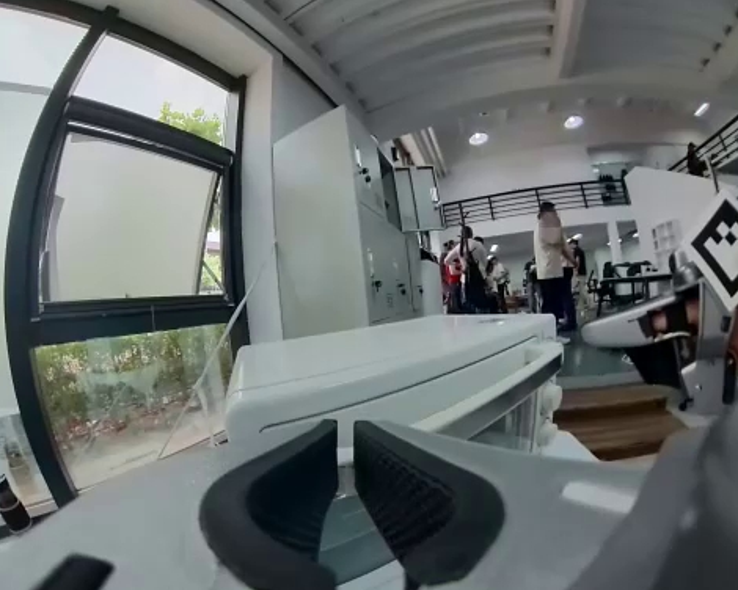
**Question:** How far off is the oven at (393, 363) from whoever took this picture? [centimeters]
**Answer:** Approximately 17.6cm.

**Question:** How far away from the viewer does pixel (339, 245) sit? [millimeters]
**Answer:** The camera is 847mm from pixel (339, 245).

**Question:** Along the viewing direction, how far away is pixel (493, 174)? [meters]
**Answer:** Roughly 5.987m.

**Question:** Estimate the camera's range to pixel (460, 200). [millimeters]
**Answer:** 6471mm or so.

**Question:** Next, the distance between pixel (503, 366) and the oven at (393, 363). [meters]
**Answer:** roughly 0.139m

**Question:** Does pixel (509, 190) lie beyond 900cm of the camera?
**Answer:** no

